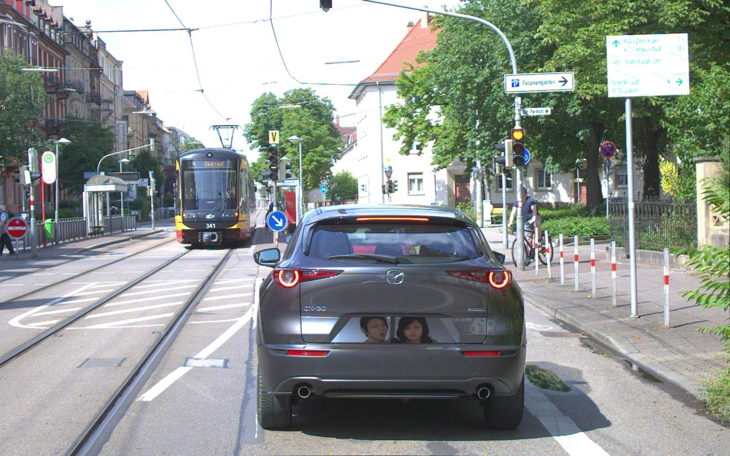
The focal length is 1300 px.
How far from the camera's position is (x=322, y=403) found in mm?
8196

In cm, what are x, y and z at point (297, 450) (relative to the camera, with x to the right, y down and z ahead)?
(-41, 141, 813)

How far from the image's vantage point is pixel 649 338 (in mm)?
14362

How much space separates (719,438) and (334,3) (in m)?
19.9

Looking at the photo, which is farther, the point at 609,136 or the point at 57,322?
the point at 609,136

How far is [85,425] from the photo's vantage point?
29.4ft

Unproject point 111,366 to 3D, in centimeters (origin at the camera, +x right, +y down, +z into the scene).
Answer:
(-235, 133, 1218)

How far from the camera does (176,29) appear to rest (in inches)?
1224

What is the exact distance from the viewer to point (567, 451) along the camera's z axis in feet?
27.0

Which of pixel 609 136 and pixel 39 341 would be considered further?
pixel 609 136

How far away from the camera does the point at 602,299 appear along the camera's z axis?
19.2 meters

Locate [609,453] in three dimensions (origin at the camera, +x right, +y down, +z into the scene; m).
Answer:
(1.56, 1.44, 8.24)

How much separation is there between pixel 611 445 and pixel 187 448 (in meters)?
2.77

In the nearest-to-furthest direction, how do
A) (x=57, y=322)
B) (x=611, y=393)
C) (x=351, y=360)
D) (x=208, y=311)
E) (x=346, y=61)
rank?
(x=351, y=360)
(x=611, y=393)
(x=57, y=322)
(x=208, y=311)
(x=346, y=61)

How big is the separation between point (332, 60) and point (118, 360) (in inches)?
1990

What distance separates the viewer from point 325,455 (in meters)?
7.96

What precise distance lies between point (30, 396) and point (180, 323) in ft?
20.3

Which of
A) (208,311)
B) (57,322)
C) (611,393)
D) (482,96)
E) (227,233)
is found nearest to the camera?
(611,393)

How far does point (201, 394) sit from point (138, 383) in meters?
0.91

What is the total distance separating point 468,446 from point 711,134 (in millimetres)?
16974

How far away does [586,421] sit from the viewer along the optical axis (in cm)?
962

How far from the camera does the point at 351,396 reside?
26.6 ft
